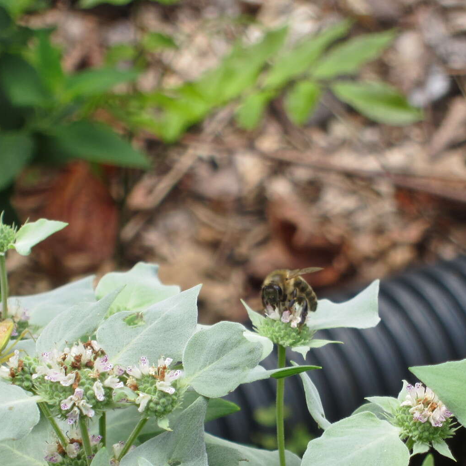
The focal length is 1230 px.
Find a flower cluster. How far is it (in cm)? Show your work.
Position in the image: (71, 379)
Edge pixels: (0, 370), (123, 385)
Apparent size = sqrt((123 - 0)**2 + (385 - 370)**2) = 124 px
Physical size ~ 3.0 cm
Depth = focal length * physical size / apparent size = 1230 * 3.0 / 124 = 29.8 cm
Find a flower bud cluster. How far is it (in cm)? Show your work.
Position in the image: (422, 415)
Edge pixels: (401, 392), (446, 438)
Apparent size = sqrt((446 - 401)**2 + (438 - 392)**2) = 64 px
Physical size ~ 1.6 cm
Depth = focal length * physical size / apparent size = 1230 * 1.6 / 64 = 30.8 cm
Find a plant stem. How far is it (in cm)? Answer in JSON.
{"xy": [281, 412], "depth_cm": 33.9}
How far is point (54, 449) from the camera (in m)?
0.312
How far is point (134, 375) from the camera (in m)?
0.296
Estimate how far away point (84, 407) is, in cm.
29.0
